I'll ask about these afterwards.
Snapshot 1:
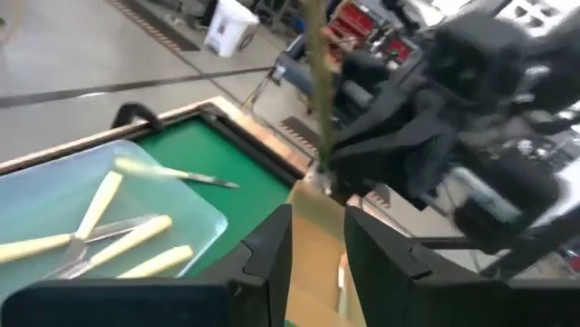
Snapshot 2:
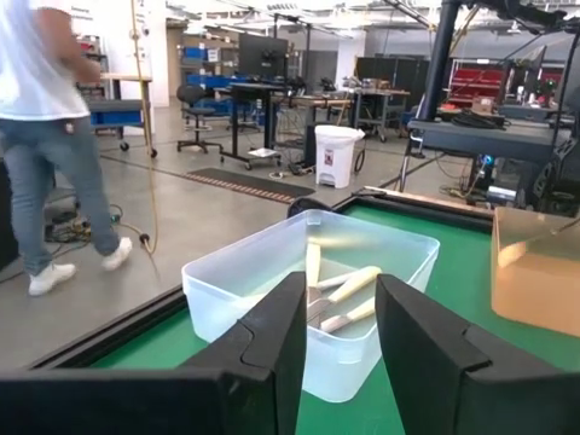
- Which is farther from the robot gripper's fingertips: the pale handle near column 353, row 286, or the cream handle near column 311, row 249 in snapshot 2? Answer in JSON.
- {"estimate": "cream handle"}
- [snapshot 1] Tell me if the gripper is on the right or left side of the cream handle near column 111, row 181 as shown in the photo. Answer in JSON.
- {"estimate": "right"}
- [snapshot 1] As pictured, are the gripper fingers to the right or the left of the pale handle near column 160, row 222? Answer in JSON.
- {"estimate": "right"}
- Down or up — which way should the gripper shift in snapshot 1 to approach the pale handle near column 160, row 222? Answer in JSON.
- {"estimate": "down"}
